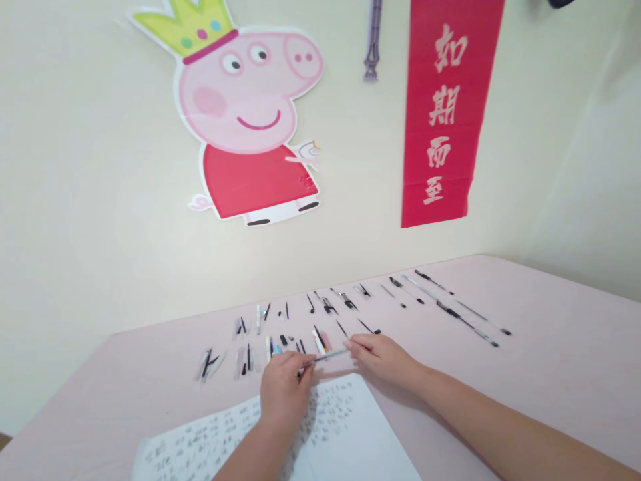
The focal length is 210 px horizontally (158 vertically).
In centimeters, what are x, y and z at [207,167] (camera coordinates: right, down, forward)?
(-22.7, -19.4, 40.6)

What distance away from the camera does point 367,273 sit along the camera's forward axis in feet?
2.229

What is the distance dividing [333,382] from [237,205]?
48.6 centimetres

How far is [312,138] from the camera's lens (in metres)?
0.441

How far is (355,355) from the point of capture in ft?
1.128

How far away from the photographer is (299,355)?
34.5cm

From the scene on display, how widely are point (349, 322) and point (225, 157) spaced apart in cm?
54.7

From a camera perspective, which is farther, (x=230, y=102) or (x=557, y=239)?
(x=557, y=239)

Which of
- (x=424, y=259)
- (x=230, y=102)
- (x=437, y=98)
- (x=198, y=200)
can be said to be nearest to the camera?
(x=230, y=102)

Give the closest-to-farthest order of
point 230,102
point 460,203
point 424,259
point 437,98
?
point 230,102 → point 437,98 → point 460,203 → point 424,259

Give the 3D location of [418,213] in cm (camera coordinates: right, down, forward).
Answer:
(27.1, -10.1, 61.7)

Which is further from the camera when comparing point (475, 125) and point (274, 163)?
point (475, 125)

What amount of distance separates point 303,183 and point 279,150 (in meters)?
0.097

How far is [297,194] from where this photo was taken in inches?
19.11

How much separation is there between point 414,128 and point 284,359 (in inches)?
26.58

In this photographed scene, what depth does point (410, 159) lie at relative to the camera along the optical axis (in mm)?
534

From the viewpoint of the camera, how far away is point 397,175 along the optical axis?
0.545m

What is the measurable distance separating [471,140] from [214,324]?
0.900 m

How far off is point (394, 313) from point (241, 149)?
0.586m

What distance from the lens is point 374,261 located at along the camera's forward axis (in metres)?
0.670

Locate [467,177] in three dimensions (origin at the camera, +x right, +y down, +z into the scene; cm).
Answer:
(39.5, -22.8, 60.9)

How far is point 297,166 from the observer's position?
0.454m

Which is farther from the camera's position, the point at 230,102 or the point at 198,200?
the point at 198,200
